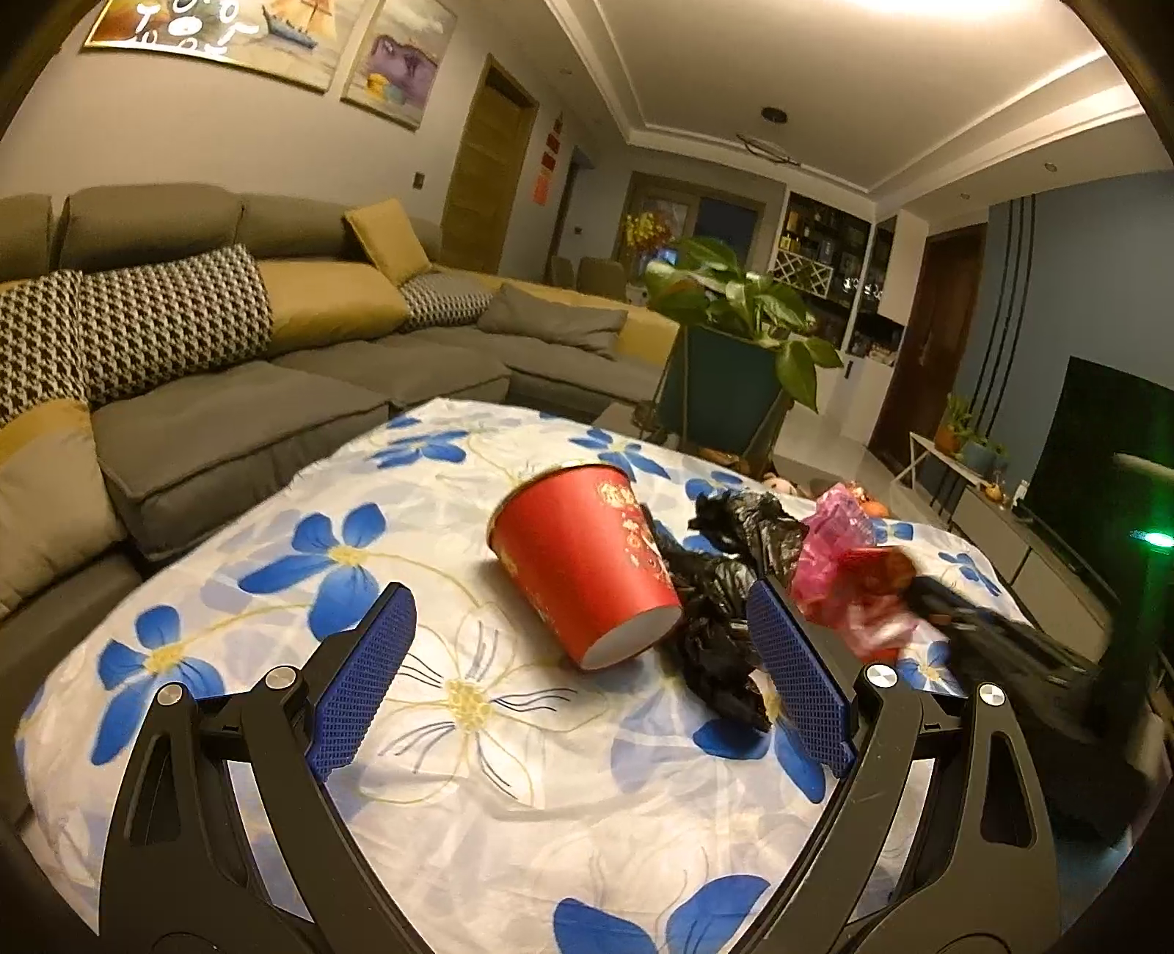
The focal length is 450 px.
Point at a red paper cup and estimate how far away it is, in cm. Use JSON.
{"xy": [588, 566], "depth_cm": 18.4}
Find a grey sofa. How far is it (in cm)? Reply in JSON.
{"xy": [243, 412], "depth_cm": 61.9}
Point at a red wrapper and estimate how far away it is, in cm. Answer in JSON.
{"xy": [874, 588], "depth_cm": 17.7}
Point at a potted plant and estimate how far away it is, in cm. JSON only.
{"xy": [734, 346], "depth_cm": 51.9}
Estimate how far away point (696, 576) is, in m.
0.212
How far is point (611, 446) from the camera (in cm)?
46.0
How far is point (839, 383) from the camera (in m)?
4.225
